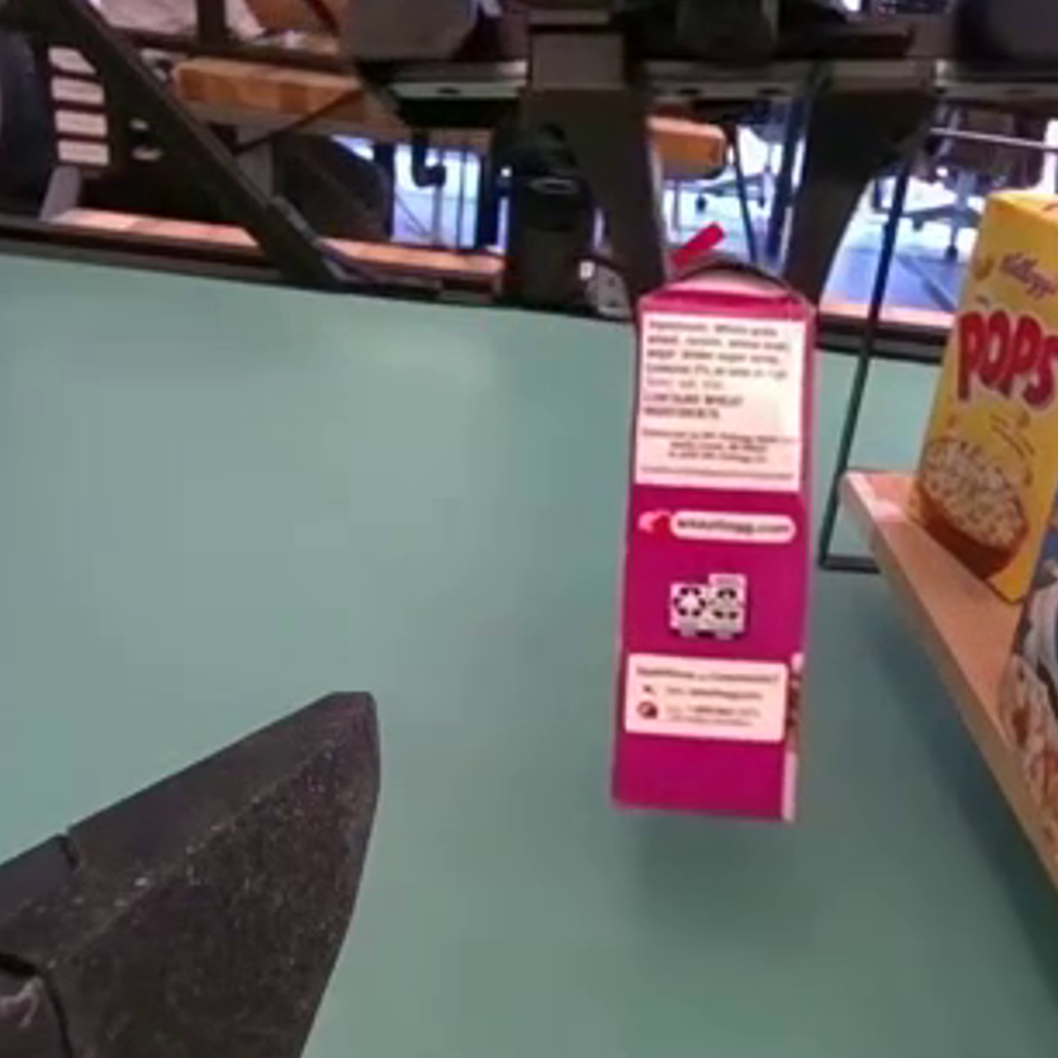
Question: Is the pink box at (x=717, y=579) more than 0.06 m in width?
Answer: nope

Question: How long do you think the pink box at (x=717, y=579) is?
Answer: 0.125 m

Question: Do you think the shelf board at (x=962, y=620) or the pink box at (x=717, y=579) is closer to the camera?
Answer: the pink box

